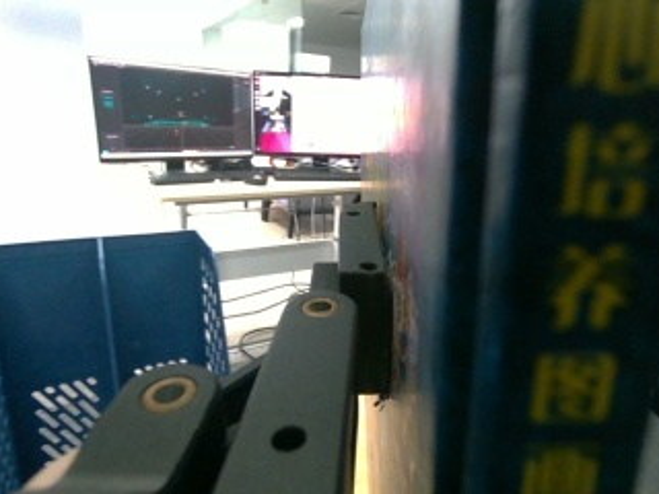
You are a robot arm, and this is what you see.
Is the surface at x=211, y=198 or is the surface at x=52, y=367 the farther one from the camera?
The surface at x=211, y=198

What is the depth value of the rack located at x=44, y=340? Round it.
41 cm

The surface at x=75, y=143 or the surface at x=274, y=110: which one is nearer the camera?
The surface at x=75, y=143

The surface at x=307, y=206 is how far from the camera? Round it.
275 cm

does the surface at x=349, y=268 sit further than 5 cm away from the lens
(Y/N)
Y

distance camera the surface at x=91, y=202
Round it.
170 cm

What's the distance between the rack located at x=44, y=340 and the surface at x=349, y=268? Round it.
41 cm

